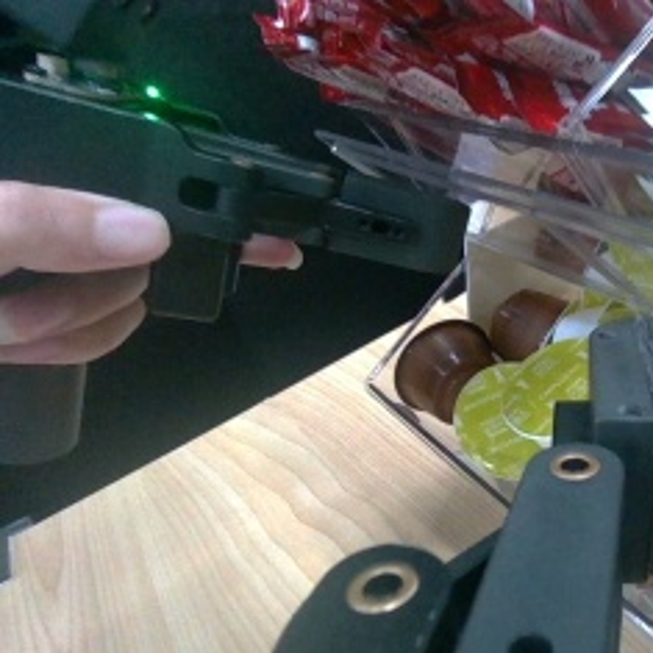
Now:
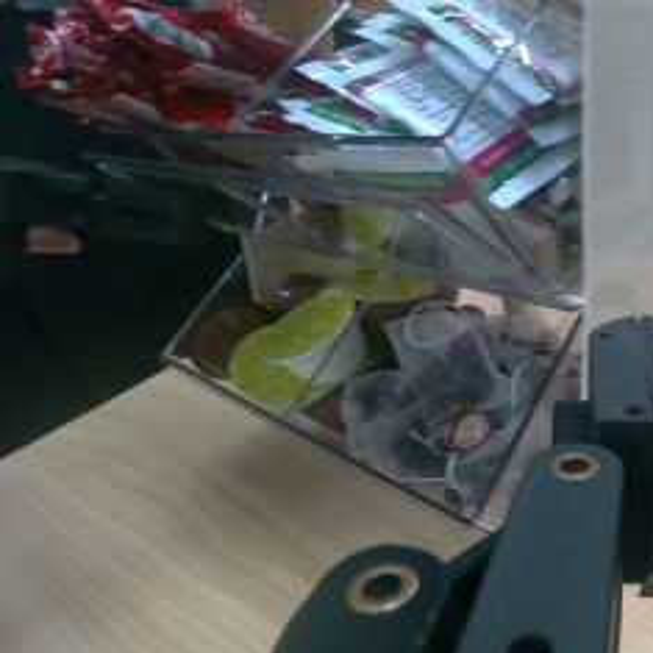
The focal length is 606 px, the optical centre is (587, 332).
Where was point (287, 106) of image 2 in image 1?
[642, 100]
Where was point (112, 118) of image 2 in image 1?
[371, 94]
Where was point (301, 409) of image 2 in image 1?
hidden
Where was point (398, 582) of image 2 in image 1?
on the gripper
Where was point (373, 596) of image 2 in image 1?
on the gripper
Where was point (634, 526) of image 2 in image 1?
on the gripper
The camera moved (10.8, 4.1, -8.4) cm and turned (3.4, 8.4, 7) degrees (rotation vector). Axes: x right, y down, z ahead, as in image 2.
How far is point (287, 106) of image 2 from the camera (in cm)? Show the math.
Match in image 1: (642, 100)
Lens distortion: small
With the camera's turn undone = (642, 100) rotated by (-3.4, -8.4, -7) degrees = (527, 141)
Disparity in x = 527 - 287 = 240 px
Pixels from centre = 527 - 587 = -60 px
Depth = (focal length * move right - pixels from centre * move ahead) / disparity = (606 * 10.8 - (-60) * (-8.4)) / 240 = (6544.8 - 504) / 240 = 6040.8 / 240 = 25.2 cm
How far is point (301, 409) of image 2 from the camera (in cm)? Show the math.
Match in image 1: hidden, so can't triangulate
Depth ≈ 29.0 cm
